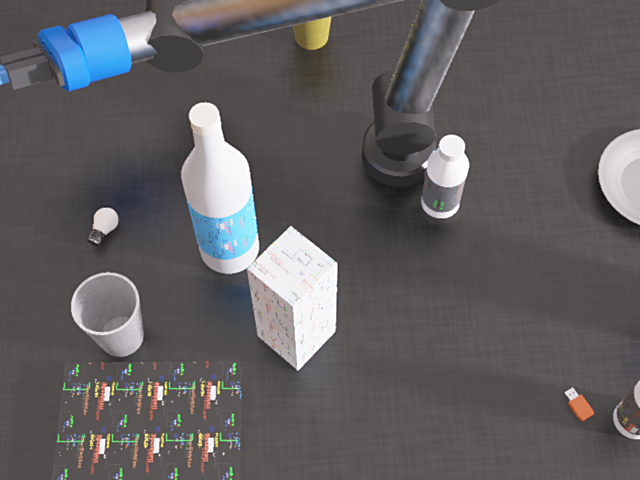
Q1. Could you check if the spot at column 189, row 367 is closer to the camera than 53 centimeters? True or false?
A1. False

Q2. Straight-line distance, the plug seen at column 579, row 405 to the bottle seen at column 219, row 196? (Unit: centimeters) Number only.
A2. 49.1

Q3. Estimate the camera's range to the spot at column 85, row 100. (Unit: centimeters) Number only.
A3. 137.3

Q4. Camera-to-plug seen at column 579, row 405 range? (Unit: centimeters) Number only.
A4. 116.3

